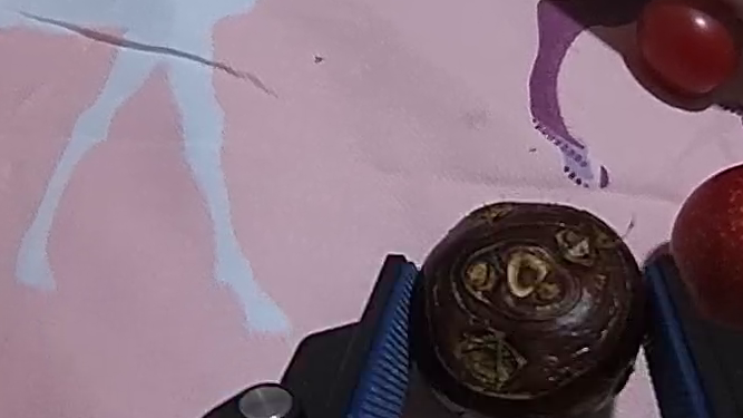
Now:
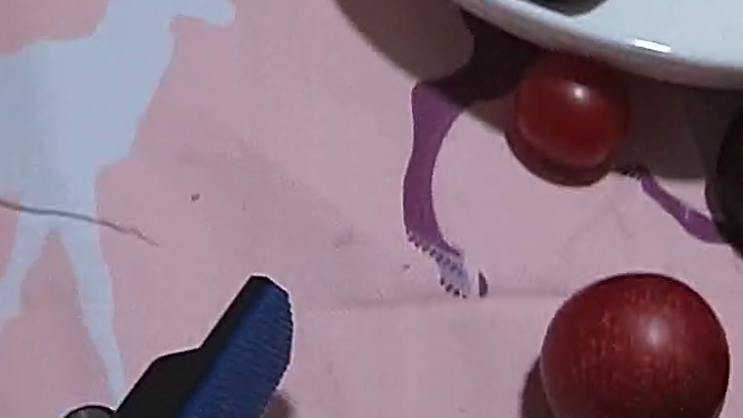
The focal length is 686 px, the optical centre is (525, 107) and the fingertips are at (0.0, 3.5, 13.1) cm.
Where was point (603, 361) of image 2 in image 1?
out of view
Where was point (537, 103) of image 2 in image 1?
[660, 27]
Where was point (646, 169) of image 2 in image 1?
out of view
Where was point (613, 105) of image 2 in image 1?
[729, 39]
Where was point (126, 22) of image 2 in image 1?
out of view
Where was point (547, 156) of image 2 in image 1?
[664, 77]
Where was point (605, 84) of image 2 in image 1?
[724, 19]
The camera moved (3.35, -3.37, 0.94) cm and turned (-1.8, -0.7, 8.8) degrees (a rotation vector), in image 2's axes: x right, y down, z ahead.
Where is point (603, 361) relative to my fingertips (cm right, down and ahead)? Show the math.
Match in image 1: out of view, so can't triangulate
Estimated depth ~ 12.0 cm
Right of the camera ~ 1.4 cm
Down from the camera ~ 4.7 cm
From the fingertips = (right, down, depth) - fingertips = (1.4, 4.7, 12.0) - (0.0, 3.5, 13.1) = (1.4, 1.2, -1.1) cm
Would closing now pinch that exact spot? yes
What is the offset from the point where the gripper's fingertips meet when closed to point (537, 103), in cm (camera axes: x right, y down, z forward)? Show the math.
Match in image 1: (660, 27)
Lens distortion: small
Without the rotation = (660, 27) rotated by (1.8, 0.7, -8.8) degrees = (654, -16)
Disparity in y = -16 - 103 = -119 px
Pixels from centre = -16 - 107 = -123 px
Depth = (focal length * move down - pixels from centre * move ahead) / disparity = (686 * (-3.37) - (-123) * 0.94) / (-119) = (-2311.82 - (-115.62)) / (-119) = -2196.2 / (-119) = 18.5 cm
Right of the camera = (x - centre x) * depth / focal length = (537 - 525) * 18.5 / 686 = 0.3 cm
Down from the camera = (y - centre y) * depth / focal length = (103 - 107) * 18.5 / 686 = -0.1 cm
From the fingertips = (right, down, depth) - fingertips = (0.3, -0.1, 18.5) - (0.0, 3.5, 13.1) = (0.3, -3.6, 5.4) cm
Would closing now pinch that exact spot? no
